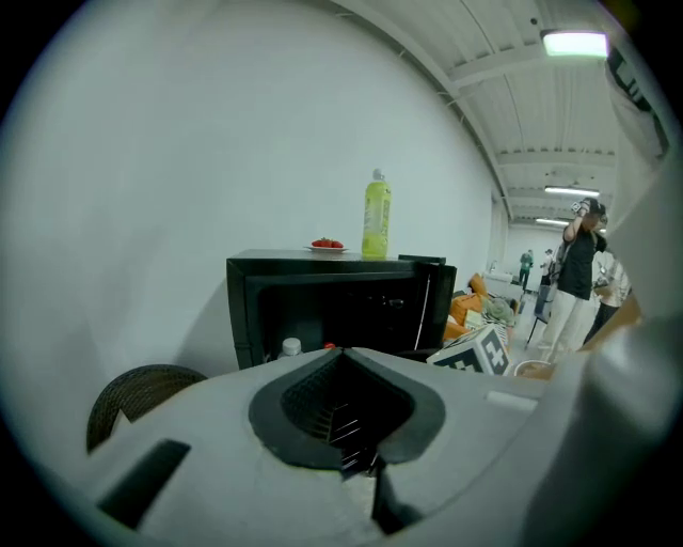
<question>Check whether the distance from the camera to the point at (252,142) is below 200 mm. Reply YES or NO.</question>
<answer>NO.</answer>
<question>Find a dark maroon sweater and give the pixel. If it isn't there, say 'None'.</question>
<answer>None</answer>
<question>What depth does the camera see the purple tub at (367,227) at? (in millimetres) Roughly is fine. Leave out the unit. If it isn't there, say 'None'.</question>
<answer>None</answer>
<question>What is the distance between the camera and the black fridge at (321,269)? (in millimetres) Roughly is fine. Leave out the unit. If it isn't there, say 'None'.</question>
<answer>218</answer>
